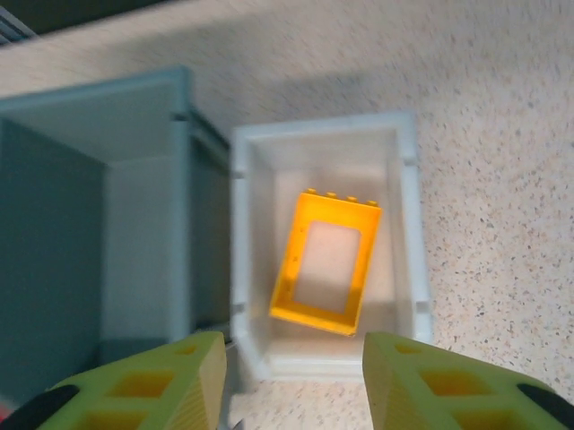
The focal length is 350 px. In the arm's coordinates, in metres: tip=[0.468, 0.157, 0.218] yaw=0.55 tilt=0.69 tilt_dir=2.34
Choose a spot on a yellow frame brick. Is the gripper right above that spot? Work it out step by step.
Yellow frame brick: at (309, 316)
Going straight down, the gripper lands at: (336, 311)
Offset right in the image: about -0.019 m
Offset up in the image: about -0.002 m
Image right, in the arm's axes = (cos(yaw), sin(yaw)) = (cos(0.55), sin(0.55)) = (0.853, 0.523)
Image up, in the arm's axes = (-sin(yaw), cos(yaw)) = (-0.523, 0.853)
Move = offset right * image right + offset up * image up = -0.019 * (0.853, 0.523) + (-0.002) * (-0.523, 0.853) = (-0.015, -0.012) m
Target = tip + move = (0.468, 0.157) + (-0.015, -0.012) = (0.453, 0.145) m
Distance to move = sqrt((-0.015)^2 + (-0.012)^2) = 0.019 m
Lined up (within 0.02 m)? 0.019 < 0.02, so yes
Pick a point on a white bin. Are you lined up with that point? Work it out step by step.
White bin: at (409, 224)
Going straight down, the gripper lands at: (336, 311)
Offset right in the image: about 0.050 m
Offset up in the image: about 0.055 m
Image right, in the arm's axes = (cos(yaw), sin(yaw)) = (cos(0.55), sin(0.55)) = (0.853, 0.523)
Image up, in the arm's axes = (-sin(yaw), cos(yaw)) = (-0.523, 0.853)
Move = offset right * image right + offset up * image up = 0.050 * (0.853, 0.523) + 0.055 * (-0.523, 0.853) = (0.014, 0.073) m
Target = tip + move = (0.468, 0.157) + (0.014, 0.073) = (0.482, 0.230) m
Distance to move = sqrt(0.014^2 + 0.073^2) = 0.074 m
Lined up (within 0.02 m)? 0.074 >= 0.02, so no
